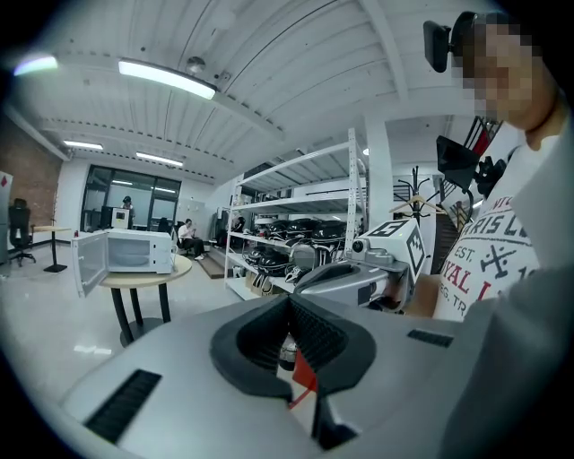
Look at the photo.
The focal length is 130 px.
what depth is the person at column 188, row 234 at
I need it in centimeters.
The depth of the person at column 188, row 234 is 392.4 cm.
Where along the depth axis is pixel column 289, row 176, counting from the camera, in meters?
In this image, the depth of pixel column 289, row 176 is roughly 1.972 m.
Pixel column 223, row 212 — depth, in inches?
Pixel column 223, row 212 appears at a camera distance of 220.6 in.
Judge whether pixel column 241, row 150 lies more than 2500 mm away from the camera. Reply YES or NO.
YES.
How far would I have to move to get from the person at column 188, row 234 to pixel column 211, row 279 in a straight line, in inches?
Taking depth into account, the person at column 188, row 234 and pixel column 211, row 279 are 82.8 in apart.
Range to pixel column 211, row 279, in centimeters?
Seen from the camera, pixel column 211, row 279 lies at a depth of 280.1 cm.
